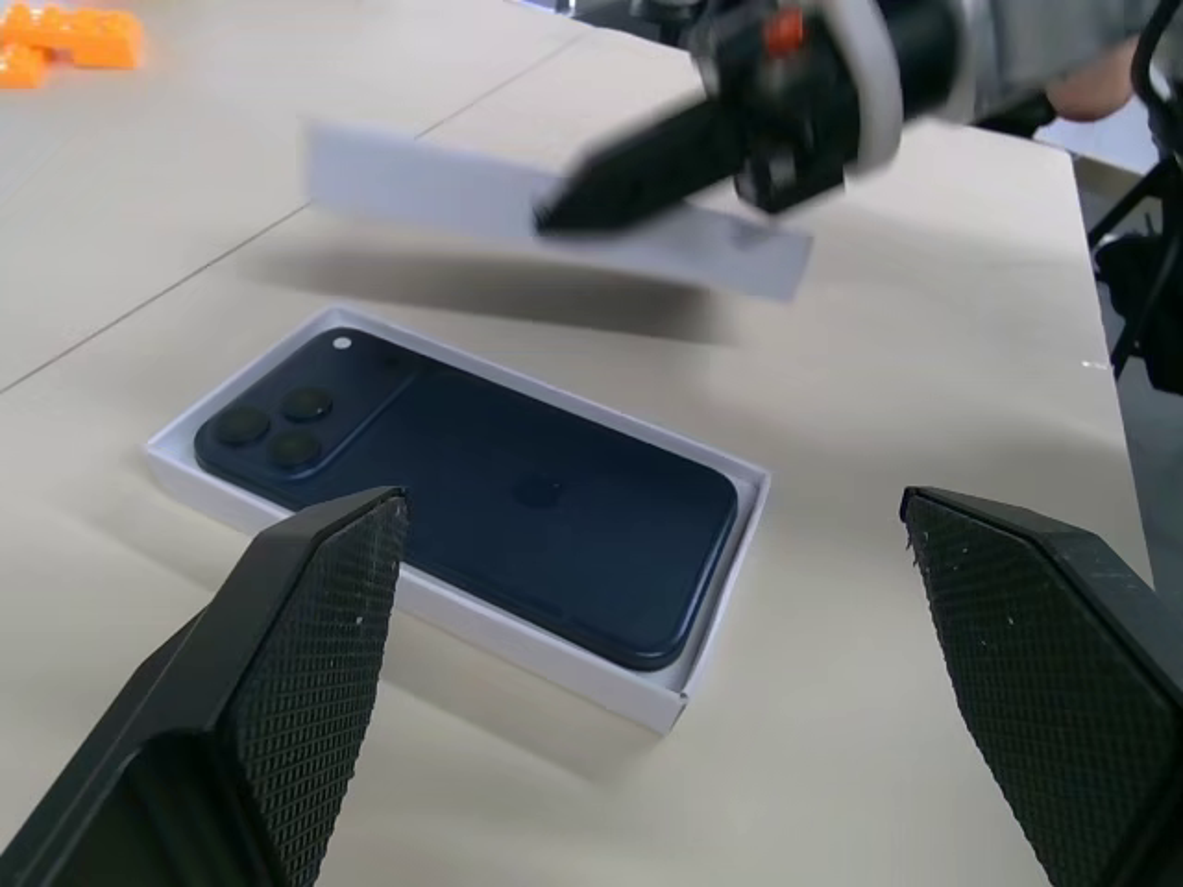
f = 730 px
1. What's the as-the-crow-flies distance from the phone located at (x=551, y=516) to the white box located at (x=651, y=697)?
64 mm
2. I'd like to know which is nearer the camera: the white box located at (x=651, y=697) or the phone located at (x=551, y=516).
the white box
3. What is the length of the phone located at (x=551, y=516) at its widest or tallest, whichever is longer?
158 mm
